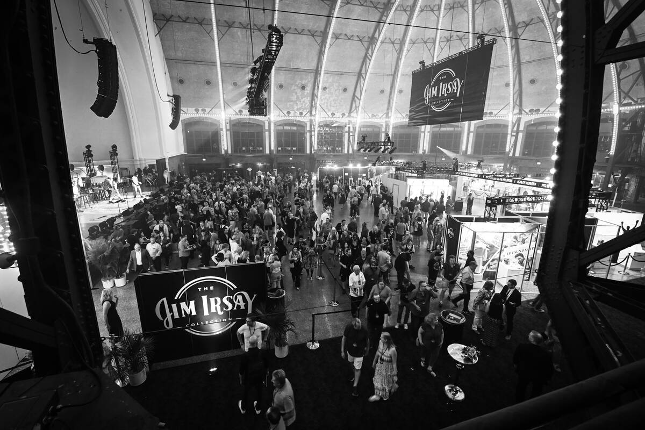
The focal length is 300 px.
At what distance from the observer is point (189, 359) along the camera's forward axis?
5.73 metres

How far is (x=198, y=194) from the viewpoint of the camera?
1628 cm

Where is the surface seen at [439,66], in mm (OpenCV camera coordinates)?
(4366, -5506, 11031)

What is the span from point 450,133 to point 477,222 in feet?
83.4

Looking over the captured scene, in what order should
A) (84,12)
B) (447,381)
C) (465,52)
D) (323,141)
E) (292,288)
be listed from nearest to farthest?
(447,381) < (292,288) < (465,52) < (84,12) < (323,141)

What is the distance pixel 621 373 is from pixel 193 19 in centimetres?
2903

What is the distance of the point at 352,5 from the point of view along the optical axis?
24.3m

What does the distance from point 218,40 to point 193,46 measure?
2056 millimetres

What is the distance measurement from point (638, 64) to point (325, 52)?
836 inches

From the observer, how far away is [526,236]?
877 cm

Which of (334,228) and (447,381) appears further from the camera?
(334,228)

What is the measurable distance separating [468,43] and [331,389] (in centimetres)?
2968

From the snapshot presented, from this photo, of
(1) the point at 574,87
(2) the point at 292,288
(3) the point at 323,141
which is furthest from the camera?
(3) the point at 323,141

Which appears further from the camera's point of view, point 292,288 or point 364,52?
point 364,52

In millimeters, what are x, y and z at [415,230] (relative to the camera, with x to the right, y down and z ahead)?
(3672, 607, 11750)

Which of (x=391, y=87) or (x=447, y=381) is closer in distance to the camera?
(x=447, y=381)

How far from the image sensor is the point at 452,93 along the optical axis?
10445 mm

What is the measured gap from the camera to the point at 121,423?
1414 millimetres

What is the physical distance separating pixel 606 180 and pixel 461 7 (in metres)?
16.6

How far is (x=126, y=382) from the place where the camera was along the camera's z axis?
501cm

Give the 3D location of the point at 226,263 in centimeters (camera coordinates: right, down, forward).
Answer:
(-233, 116, 718)

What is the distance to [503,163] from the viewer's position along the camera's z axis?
2783 cm

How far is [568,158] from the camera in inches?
95.0
